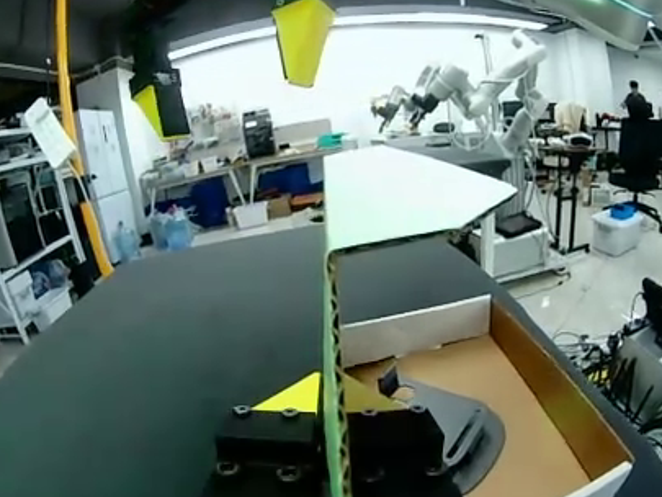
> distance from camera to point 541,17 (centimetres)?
396.0 cm
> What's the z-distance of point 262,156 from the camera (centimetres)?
431.0 cm
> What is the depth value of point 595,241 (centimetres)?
191.0 cm
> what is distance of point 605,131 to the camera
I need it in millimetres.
4281 mm
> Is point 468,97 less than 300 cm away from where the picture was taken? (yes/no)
yes
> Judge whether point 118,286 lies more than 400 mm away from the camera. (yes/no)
yes
